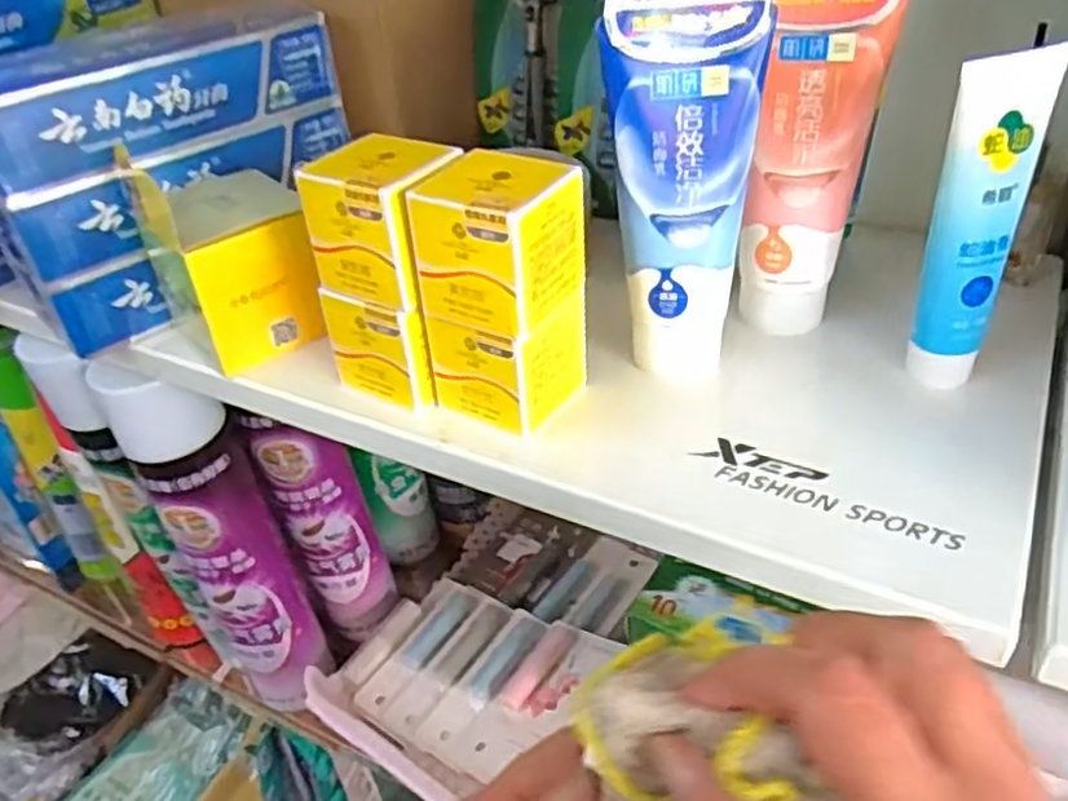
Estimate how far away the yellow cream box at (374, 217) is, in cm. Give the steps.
Edges: (378, 133), (378, 306)
True size ≈ 7.4 cm
Size in pixels = 306 - 133 = 173 px
Focal length ≈ 840 px
Distance = focal length · true size / size in pixels = 840 · 7.4 / 173 = 35.9 cm
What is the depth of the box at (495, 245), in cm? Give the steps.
Edges: (499, 150), (501, 336)
True size ≈ 7.5 cm
Size in pixels = √((501 - 499)² + (336 - 150)²) = 186 px
Distance = focal length · true size / size in pixels = 840 · 7.5 / 186 = 33.9 cm
